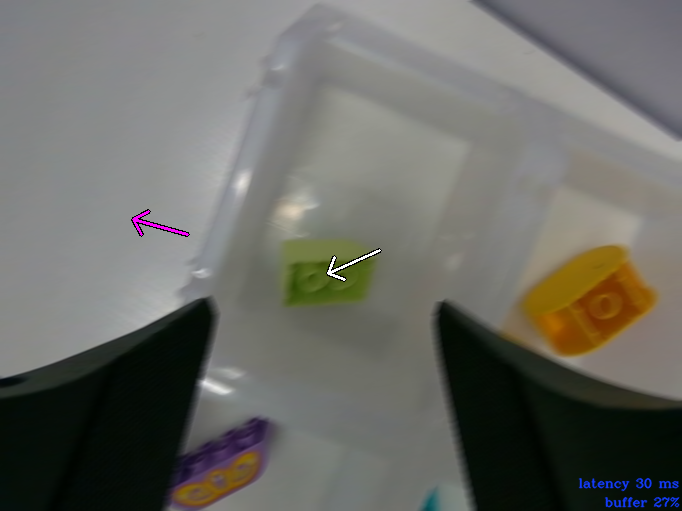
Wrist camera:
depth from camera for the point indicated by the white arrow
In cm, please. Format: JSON {"answer_cm": 20.7}
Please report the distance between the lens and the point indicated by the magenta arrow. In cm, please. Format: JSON {"answer_cm": 24.4}
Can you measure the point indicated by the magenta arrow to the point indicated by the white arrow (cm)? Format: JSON {"answer_cm": 12.5}
